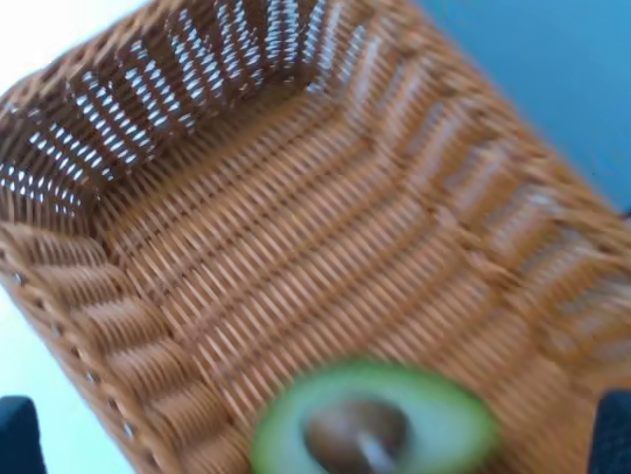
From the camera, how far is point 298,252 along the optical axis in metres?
0.331

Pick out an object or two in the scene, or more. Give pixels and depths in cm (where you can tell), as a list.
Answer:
- avocado (370, 437)
- basket floor (271, 243): 33.2 cm

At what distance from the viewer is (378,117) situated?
1.110ft

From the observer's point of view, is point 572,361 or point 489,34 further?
point 489,34

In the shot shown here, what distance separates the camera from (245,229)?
33.4 cm

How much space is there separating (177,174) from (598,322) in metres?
0.200

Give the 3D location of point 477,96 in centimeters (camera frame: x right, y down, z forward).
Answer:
(6.7, -5.9, 29.9)

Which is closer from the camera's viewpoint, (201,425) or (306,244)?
(201,425)

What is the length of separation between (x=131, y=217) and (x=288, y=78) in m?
0.104

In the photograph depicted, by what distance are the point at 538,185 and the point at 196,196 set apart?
154 mm

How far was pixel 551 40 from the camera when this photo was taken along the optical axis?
0.383 metres

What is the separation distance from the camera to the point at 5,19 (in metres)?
0.359

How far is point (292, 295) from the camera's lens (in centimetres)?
32.4

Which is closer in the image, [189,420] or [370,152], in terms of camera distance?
[189,420]

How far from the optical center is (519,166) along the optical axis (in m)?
0.297

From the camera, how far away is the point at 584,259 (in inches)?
11.79

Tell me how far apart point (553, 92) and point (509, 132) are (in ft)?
0.322

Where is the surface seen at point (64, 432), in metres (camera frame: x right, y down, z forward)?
(-0.109, 0.085, 0.310)
